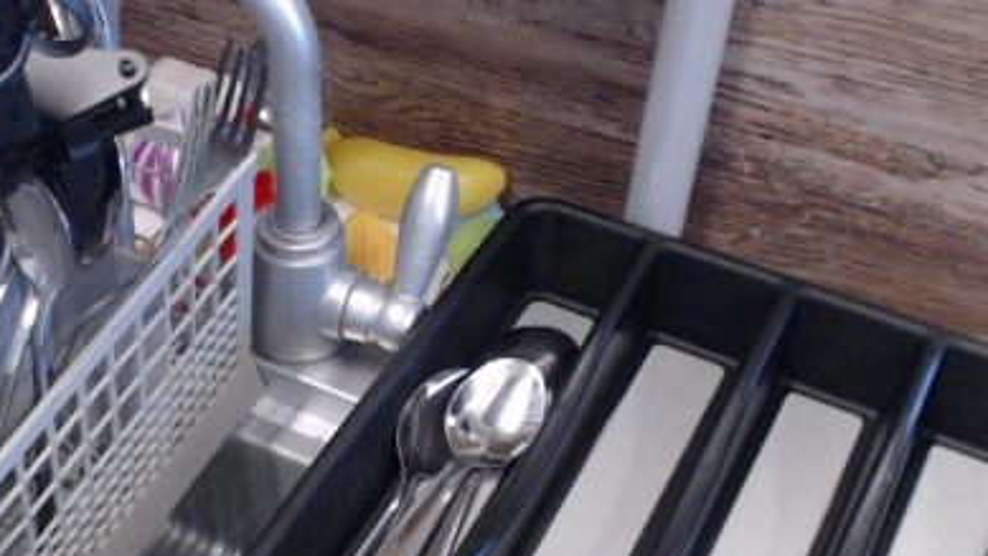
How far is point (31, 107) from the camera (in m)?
0.455
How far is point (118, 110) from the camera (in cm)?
49.0
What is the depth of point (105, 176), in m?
0.501
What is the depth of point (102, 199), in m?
0.515
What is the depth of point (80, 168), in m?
0.491
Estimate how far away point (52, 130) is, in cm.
48.8
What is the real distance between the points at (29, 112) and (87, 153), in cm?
3.1
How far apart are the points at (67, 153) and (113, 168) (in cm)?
1.7
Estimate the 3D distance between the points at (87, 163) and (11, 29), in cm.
7.0
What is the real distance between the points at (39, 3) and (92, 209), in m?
0.111
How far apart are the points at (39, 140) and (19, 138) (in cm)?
2.0
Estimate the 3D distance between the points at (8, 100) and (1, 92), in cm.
0.5
